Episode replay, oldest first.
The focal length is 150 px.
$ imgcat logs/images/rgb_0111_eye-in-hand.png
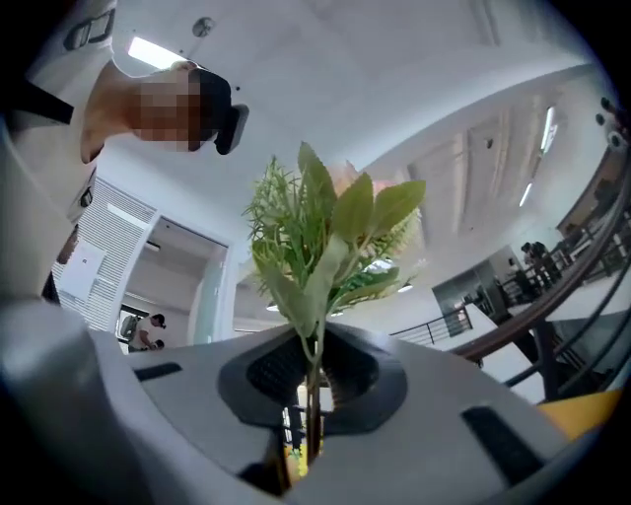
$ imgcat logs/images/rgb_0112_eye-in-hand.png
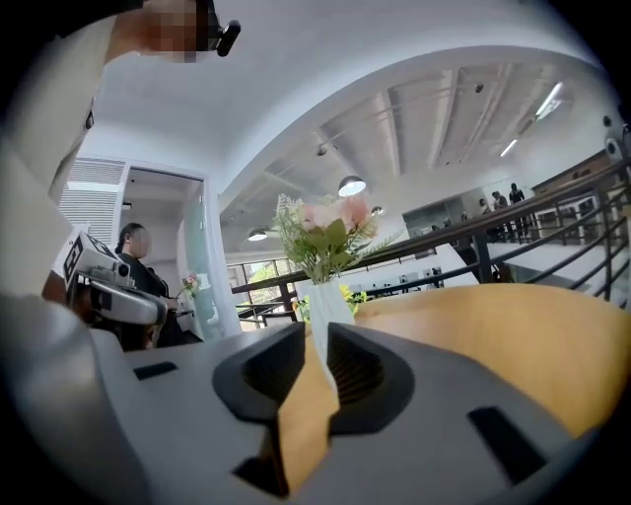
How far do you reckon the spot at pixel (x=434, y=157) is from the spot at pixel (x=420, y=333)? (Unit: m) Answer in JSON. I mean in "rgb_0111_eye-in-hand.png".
{"estimate_m": 5.10}
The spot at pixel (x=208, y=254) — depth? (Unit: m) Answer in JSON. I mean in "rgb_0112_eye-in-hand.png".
{"estimate_m": 1.33}
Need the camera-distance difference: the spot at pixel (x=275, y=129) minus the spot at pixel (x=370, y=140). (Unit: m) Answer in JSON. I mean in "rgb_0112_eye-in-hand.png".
{"estimate_m": -1.92}
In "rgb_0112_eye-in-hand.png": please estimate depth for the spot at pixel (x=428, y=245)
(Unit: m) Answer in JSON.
{"estimate_m": 0.61}
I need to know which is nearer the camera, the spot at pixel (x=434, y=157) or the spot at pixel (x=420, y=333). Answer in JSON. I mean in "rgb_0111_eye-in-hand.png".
{"estimate": "spot at pixel (x=434, y=157)"}
